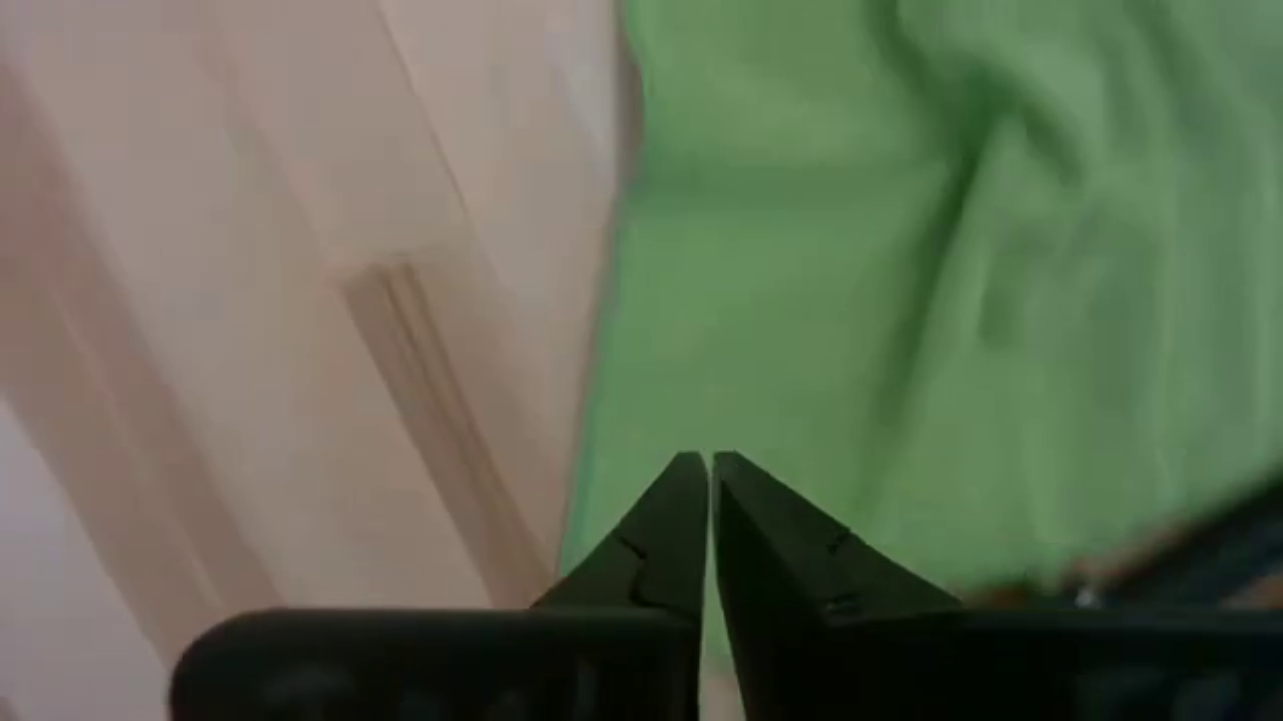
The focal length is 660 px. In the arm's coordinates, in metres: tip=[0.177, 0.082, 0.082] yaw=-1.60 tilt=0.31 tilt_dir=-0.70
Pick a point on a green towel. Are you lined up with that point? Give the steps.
Green towel: at (943, 307)
Going straight down, the gripper lands at: (618, 385)
Offset right in the image ≈ 0.113 m
Offset up in the image ≈ 0.023 m
Image right, in the arm's axes = (cos(yaw), sin(yaw)) = (cos(-1.60), sin(-1.60)) = (-0.029, -1.000)
Image up, in the arm's axes = (-sin(yaw), cos(yaw)) = (1.000, -0.029)
Move = offset right × image right + offset up × image up = 0.113 × (-0.029, -1.000) + 0.023 × (1.000, -0.029) = (0.020, -0.114) m
Goal = tip + move = (0.177, 0.082) + (0.020, -0.114) = (0.197, -0.032) m
Length of the move = √(0.020² + (-0.114)²) = 0.116 m
Lined up (within 0.02 m)? 0.116 ≥ 0.02, so no
